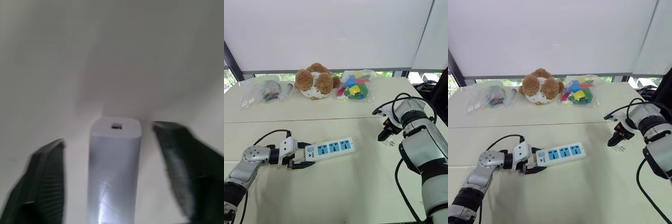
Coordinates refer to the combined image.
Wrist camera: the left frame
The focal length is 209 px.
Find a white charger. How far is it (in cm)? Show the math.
Location: (115, 171)
Opposite edges: (88, 171), (137, 176)
Size in the image = √((137 − 88)² + (176 − 171)²) = 49 px
Real size ≈ 2.3 cm
Depth = focal length × real size / size in the image = 209 × 2.3 / 49 = 9.8 cm
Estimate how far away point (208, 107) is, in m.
0.11
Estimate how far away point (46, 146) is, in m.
0.10
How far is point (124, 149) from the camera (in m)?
0.09
